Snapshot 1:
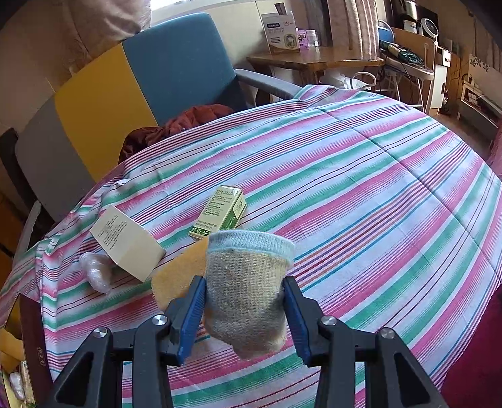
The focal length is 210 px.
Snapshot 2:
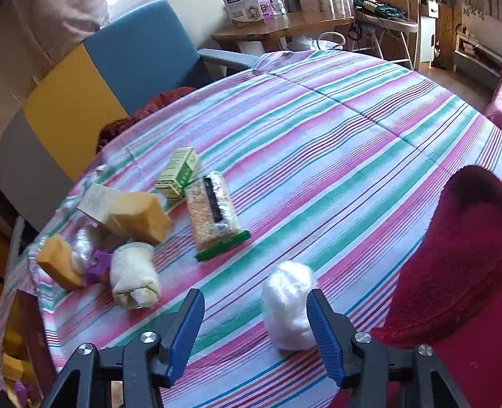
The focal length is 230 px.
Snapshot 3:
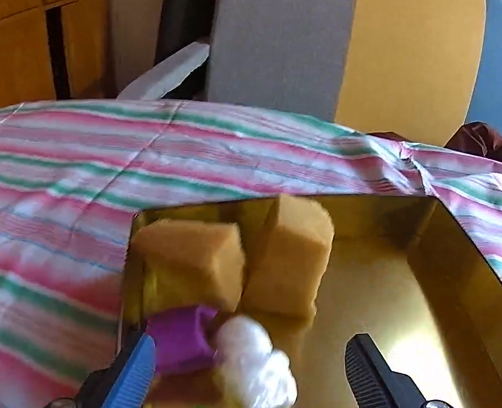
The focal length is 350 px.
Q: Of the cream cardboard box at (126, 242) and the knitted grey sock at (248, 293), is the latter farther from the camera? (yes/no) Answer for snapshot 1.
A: no
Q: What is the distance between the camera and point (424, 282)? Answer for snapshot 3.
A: 28.6 cm
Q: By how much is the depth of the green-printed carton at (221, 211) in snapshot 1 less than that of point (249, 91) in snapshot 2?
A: 20.3 cm
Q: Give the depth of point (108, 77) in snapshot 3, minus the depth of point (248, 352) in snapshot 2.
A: 108.8 cm
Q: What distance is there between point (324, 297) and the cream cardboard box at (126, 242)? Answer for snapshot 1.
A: 20.4 cm
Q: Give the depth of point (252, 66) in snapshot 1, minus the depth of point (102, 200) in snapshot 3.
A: 64.9 cm
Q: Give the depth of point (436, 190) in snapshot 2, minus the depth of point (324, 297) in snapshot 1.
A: 3.1 cm
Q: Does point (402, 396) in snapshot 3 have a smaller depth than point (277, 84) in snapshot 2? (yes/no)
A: yes
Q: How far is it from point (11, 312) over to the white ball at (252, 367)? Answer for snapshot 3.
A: 20.7 cm
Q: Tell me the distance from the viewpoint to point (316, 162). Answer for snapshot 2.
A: 26.1 cm
